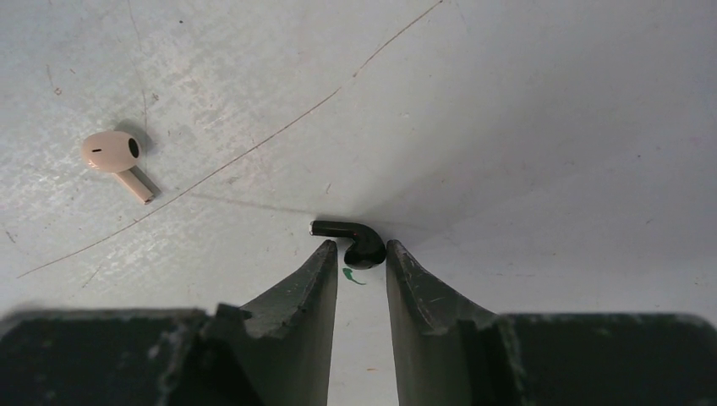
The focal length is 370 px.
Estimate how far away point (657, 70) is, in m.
0.111
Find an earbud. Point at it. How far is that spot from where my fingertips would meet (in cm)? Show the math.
Where the fingertips would meet: pixel (359, 247), depth ≈ 14.9 cm
Earbud: pixel (111, 147), depth ≈ 13.0 cm
Ahead = object depth - fingertip depth = 13.0 - 14.9 = -1.9 cm
Right of the fingertips ≈ -8.9 cm
Down from the fingertips ≈ -3.8 cm
Straight-line distance = √(ahead² + right² + down²) = √((-1.9)² + (-8.9)² + (-3.8)²) = 9.9 cm
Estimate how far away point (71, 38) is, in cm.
12.2
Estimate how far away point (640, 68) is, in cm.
11.1
